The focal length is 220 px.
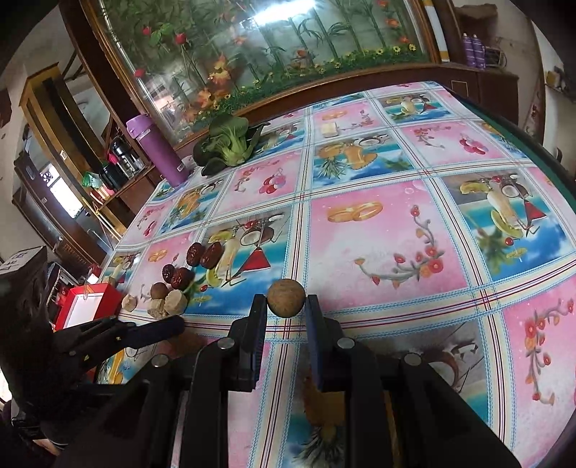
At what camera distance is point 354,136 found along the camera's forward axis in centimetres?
31.0

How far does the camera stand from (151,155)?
0.447 m

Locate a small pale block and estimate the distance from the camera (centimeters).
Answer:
[331,129], 36.0 centimeters

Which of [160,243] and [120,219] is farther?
[120,219]

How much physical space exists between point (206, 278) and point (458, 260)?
0.235 metres

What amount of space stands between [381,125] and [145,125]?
1.655 ft

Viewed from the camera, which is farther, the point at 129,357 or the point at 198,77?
the point at 198,77

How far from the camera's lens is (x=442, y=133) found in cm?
23.3

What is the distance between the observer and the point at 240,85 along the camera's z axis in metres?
1.056

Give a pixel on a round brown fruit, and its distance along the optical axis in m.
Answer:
(286, 298), 0.114 m

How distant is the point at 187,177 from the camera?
515 mm

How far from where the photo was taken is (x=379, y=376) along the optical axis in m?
0.058

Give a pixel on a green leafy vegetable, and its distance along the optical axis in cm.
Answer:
[226,144], 37.0 cm

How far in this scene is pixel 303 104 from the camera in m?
1.032

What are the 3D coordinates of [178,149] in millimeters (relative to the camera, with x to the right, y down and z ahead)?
(-714, -627, 1259)

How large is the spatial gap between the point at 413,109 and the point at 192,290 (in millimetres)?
462

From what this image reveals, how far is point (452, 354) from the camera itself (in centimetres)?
9.2

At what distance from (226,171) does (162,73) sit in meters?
1.263

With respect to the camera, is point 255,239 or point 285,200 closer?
point 255,239

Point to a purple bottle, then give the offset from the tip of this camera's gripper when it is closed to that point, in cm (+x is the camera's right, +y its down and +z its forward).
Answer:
(158, 151), offset (-31.1, -26.2, 31.6)

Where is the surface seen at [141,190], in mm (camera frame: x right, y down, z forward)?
(-1051, -383, 1342)
